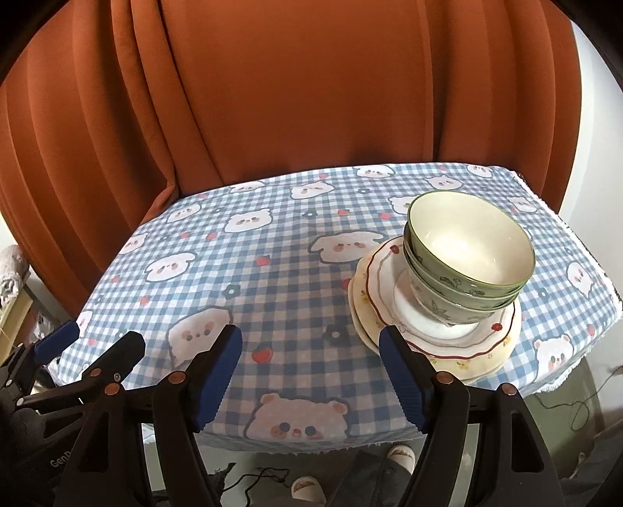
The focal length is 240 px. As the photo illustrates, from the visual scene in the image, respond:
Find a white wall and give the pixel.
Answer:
[584, 117]

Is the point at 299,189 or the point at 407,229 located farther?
the point at 299,189

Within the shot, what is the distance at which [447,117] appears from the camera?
488 mm

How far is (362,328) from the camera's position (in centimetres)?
22.6

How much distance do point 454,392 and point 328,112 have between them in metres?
0.602

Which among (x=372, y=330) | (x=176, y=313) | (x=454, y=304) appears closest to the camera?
(x=454, y=304)

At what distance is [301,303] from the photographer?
11.87 inches

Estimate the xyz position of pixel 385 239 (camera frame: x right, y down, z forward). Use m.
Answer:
(0.121, -0.044, 0.370)

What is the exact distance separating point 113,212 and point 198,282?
0.531 meters

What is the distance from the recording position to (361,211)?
1.451 feet

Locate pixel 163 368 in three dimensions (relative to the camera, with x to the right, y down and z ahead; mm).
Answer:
(-187, 129, 246)

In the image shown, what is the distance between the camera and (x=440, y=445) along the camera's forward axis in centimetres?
4.5

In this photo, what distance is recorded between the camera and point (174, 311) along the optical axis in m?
0.314

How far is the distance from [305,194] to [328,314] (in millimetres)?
325

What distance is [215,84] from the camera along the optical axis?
1.362 ft

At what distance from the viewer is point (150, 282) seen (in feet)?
1.220

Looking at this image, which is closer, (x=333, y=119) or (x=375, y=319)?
(x=375, y=319)

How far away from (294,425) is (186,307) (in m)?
0.229
